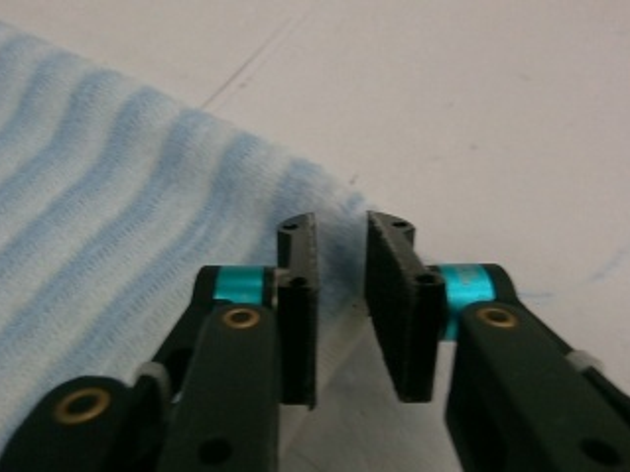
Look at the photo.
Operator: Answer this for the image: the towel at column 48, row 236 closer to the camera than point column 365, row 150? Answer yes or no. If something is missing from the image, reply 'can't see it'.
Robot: yes
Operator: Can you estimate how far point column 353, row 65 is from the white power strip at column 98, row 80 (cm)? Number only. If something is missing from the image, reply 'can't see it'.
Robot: can't see it
